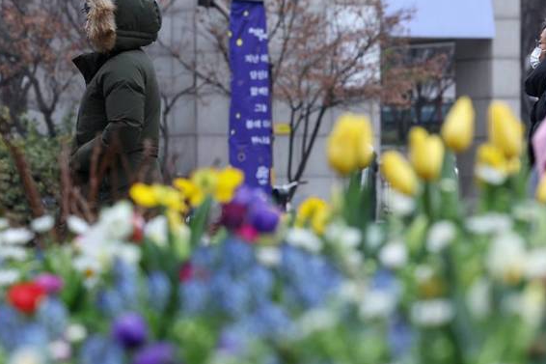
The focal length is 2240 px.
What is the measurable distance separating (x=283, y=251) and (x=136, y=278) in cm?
33

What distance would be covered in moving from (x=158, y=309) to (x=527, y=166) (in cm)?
217

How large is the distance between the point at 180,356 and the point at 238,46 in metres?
21.4

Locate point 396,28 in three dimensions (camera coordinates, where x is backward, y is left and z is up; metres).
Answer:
(-35.43, -1.96, 2.43)

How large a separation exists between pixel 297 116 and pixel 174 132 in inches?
105

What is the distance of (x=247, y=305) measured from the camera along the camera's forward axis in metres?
4.18

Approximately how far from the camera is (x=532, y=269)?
3.75 metres

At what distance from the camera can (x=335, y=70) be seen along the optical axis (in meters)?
34.2

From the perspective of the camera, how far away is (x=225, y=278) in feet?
13.8

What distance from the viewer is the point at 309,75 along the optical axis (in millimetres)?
33879

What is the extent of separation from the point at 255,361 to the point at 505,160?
2129 mm

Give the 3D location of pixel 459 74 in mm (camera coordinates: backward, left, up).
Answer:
(-43042, -3594, 2062)

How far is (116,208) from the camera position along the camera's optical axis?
512 cm

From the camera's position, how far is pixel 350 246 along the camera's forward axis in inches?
183

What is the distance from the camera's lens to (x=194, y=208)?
22.4 feet

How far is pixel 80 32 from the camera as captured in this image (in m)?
30.8

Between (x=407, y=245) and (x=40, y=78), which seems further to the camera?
(x=40, y=78)

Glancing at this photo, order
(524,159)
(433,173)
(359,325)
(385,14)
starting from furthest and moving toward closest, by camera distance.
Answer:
(385,14) → (524,159) → (433,173) → (359,325)

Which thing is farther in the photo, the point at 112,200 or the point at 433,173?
the point at 112,200

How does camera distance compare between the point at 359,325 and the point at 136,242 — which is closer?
the point at 359,325

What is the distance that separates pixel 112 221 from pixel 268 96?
20882 mm

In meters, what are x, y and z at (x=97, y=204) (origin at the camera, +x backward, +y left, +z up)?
(-9.69, 0.76, -0.10)

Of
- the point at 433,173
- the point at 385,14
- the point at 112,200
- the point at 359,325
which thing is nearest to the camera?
the point at 359,325
